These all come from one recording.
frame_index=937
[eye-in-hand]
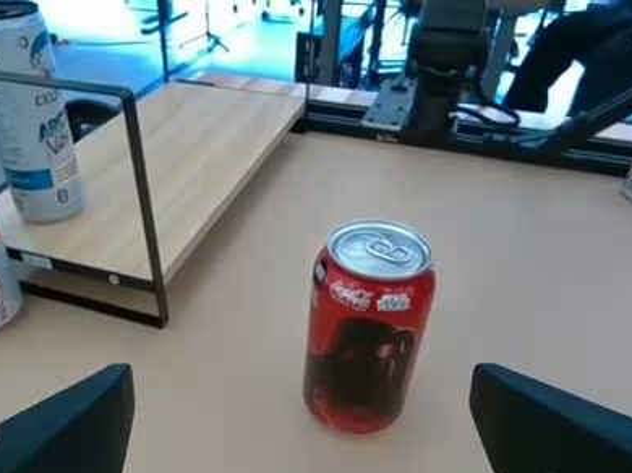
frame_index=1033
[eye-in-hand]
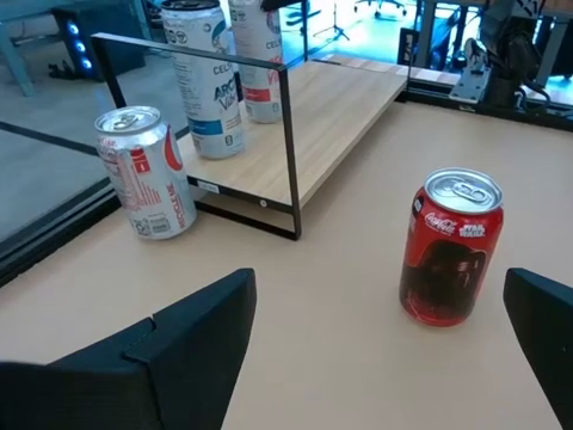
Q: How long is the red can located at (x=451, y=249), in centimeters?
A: 13.3 cm
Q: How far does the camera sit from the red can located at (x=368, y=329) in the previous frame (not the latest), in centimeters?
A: 27.6 cm
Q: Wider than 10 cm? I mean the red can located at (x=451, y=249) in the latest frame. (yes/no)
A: No
